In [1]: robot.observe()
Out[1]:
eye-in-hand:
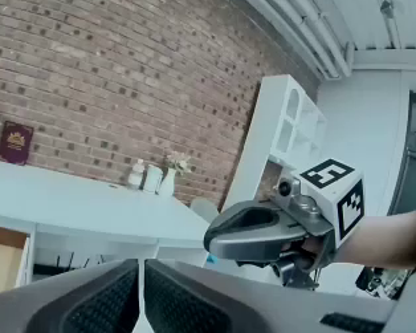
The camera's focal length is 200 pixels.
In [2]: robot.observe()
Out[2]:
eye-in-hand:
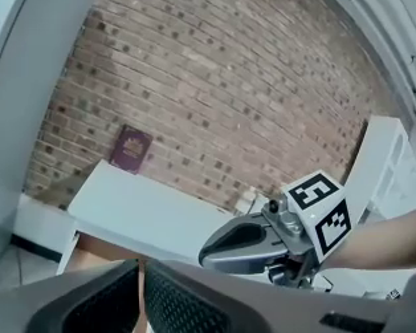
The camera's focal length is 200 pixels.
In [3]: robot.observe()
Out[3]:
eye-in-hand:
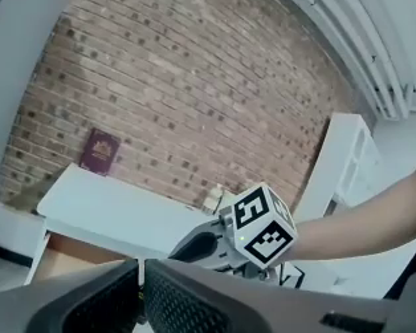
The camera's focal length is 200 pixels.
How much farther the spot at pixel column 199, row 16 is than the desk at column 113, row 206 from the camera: 1.2 ft.
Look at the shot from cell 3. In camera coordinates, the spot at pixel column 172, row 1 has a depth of 3.2 ft.
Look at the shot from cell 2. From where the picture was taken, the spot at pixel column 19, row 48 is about 1.1 ft away.
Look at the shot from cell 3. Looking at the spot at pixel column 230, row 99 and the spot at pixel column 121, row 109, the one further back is the spot at pixel column 230, row 99.
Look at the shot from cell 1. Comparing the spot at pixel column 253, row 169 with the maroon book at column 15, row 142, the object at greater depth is the spot at pixel column 253, row 169.
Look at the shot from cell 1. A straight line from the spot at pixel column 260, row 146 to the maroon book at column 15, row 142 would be 5.6 ft long.
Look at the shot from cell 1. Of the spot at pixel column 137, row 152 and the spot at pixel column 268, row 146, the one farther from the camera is the spot at pixel column 268, row 146.
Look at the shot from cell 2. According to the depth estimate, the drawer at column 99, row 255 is 1.9 ft from the camera.
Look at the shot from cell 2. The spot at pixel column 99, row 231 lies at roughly 1.6 ft from the camera.
